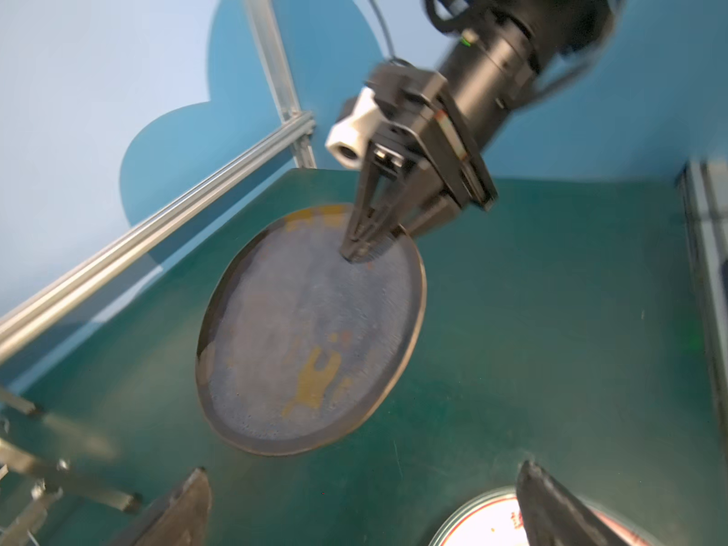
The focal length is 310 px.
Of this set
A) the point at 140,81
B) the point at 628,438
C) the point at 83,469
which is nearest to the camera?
the point at 628,438

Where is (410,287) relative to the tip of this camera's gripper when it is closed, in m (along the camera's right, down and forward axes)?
(0.028, -0.050, 0.086)

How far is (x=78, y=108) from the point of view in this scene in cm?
43.3

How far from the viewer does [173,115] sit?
53.7cm

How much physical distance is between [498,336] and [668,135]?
1.357 feet

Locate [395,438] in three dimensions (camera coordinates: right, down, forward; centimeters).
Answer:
(2.8, 14.0, 26.4)

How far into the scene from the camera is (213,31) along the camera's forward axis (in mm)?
580

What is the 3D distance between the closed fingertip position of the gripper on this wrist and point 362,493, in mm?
183

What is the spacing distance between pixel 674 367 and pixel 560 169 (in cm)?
37.9

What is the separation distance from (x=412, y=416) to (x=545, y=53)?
0.861 feet

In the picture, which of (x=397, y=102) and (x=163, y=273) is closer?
(x=397, y=102)

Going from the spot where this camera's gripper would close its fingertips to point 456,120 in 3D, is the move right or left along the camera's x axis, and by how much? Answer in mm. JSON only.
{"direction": "right", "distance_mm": 51}

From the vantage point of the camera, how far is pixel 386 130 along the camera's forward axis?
0.693ft

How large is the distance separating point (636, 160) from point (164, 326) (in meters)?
0.756

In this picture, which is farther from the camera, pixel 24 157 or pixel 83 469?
pixel 24 157

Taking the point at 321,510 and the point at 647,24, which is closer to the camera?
the point at 321,510

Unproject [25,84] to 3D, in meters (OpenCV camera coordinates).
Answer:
(-0.411, -0.214, 0.389)

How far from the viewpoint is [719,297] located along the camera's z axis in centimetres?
31.4

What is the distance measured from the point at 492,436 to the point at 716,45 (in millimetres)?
530

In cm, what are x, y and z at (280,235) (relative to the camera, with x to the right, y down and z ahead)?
(-7.1, -2.8, 25.8)

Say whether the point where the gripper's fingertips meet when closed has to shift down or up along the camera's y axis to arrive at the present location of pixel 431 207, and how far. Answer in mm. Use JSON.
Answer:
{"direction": "up", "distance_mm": 97}

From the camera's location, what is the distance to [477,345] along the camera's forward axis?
32.0 centimetres

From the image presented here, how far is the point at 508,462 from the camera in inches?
9.34

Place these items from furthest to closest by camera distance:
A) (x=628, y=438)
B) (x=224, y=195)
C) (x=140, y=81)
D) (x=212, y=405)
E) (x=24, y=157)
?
1. (x=224, y=195)
2. (x=140, y=81)
3. (x=24, y=157)
4. (x=628, y=438)
5. (x=212, y=405)

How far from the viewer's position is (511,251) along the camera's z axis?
416mm

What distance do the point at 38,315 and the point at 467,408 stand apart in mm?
521

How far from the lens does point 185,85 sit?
1.803 ft
